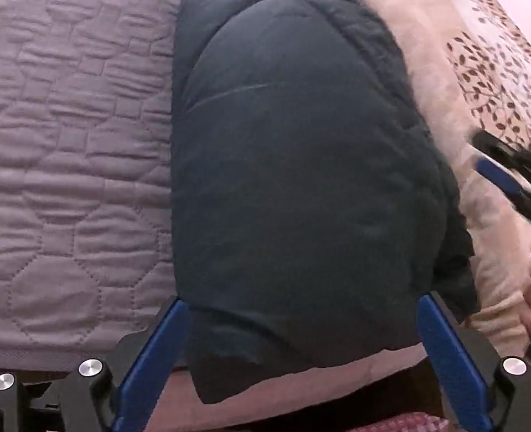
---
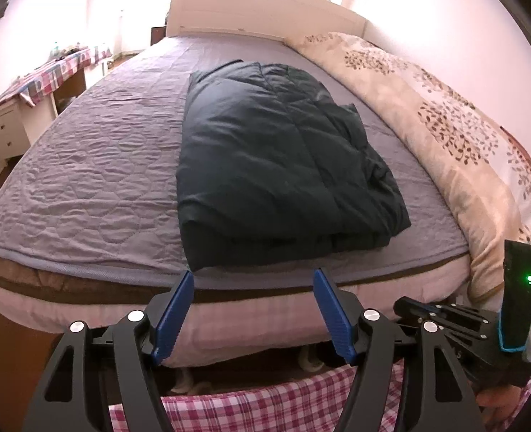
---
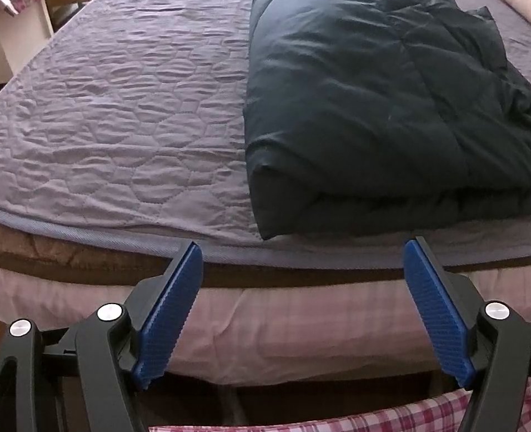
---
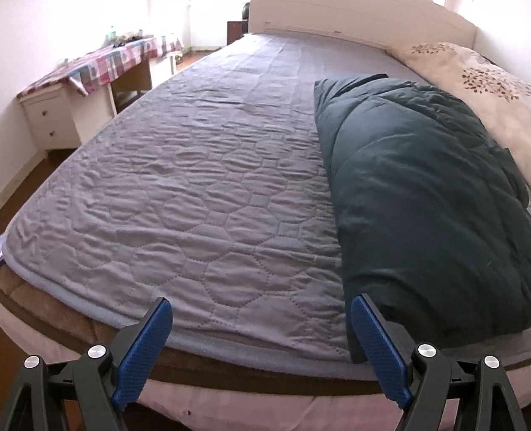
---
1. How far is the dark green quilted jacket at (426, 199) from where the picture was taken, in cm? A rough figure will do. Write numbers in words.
Fifteen centimetres
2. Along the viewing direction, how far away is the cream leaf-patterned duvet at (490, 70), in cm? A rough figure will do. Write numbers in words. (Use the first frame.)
Fifty-eight centimetres
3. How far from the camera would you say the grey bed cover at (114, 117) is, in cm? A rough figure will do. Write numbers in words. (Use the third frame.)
Thirty-four centimetres
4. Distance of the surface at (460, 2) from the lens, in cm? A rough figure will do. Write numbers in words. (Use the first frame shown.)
Sixty-seven centimetres
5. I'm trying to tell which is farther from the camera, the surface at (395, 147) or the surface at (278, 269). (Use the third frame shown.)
The surface at (278, 269)
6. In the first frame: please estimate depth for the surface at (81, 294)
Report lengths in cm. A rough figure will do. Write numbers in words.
Seventeen centimetres
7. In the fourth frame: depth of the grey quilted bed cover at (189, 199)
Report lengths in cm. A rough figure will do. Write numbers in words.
Twenty-eight centimetres
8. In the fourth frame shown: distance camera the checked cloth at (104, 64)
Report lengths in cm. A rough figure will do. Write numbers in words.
One hundred one centimetres
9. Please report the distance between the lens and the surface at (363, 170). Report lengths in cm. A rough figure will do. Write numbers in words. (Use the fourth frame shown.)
Nineteen centimetres
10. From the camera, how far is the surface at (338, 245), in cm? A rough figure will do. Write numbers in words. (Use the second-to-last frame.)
Twenty-five centimetres
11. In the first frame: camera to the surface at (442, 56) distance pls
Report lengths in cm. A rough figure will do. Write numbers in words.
Fifty-one centimetres
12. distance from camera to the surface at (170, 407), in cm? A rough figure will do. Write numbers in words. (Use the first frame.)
Eighteen centimetres
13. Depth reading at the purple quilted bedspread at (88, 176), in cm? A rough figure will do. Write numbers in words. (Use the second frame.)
Twenty-five centimetres
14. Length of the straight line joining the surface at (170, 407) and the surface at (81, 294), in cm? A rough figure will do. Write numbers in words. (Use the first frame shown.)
Nine centimetres
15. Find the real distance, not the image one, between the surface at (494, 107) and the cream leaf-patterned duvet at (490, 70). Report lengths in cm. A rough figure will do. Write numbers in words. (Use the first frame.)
Thirteen centimetres
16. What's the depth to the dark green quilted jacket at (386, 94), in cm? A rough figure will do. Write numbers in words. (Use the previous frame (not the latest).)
Twenty centimetres
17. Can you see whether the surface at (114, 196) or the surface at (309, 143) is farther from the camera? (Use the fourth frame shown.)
The surface at (309, 143)
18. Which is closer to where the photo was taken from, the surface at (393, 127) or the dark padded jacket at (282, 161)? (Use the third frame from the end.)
The dark padded jacket at (282, 161)
